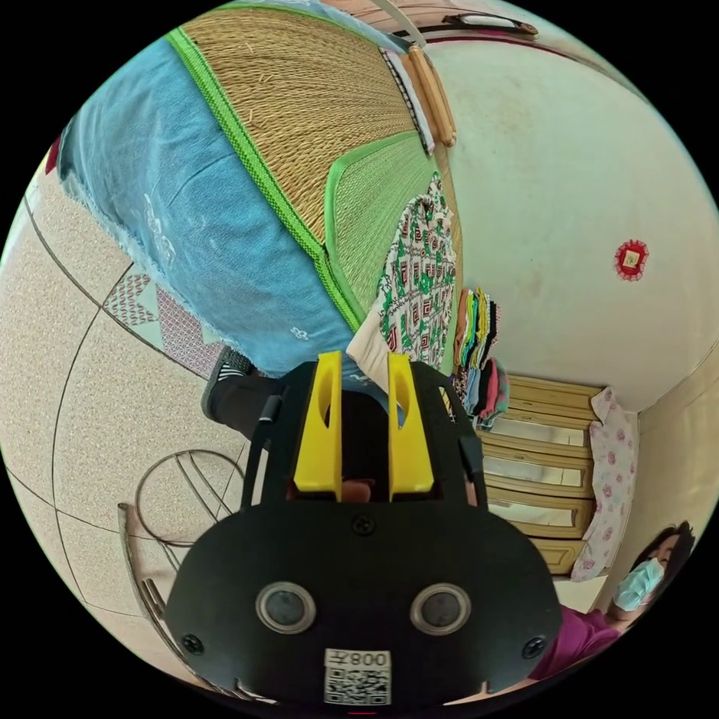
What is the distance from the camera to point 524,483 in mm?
1627

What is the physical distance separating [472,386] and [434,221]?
1626 millimetres

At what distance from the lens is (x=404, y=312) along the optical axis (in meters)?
0.460

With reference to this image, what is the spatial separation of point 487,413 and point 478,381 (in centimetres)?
35.8

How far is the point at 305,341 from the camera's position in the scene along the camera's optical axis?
31.8 cm

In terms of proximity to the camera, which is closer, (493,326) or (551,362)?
(493,326)

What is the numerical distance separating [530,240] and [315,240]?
60.92 inches

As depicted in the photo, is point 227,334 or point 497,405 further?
point 497,405

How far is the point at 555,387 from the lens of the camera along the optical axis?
6.196ft

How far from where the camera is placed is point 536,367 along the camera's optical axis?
1974 mm

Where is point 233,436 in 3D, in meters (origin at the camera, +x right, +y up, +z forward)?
(-0.591, -0.354, 0.864)

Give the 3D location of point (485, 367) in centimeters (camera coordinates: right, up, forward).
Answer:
(125.0, -7.4, 190.4)

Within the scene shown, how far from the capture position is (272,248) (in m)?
0.192

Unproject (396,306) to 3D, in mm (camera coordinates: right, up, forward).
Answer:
(70, 101, 399)

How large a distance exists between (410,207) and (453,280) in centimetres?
74.5

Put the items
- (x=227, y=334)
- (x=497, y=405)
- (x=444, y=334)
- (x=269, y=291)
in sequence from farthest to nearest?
(x=497, y=405) > (x=444, y=334) > (x=227, y=334) > (x=269, y=291)

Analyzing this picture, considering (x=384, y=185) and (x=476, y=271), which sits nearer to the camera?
(x=384, y=185)

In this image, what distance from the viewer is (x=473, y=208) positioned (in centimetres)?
102.6

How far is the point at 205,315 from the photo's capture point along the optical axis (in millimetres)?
362

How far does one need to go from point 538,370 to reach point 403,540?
2.864 meters

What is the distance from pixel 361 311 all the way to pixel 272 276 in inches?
5.23

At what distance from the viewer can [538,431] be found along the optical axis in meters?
1.819

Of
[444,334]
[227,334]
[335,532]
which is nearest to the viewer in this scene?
[335,532]
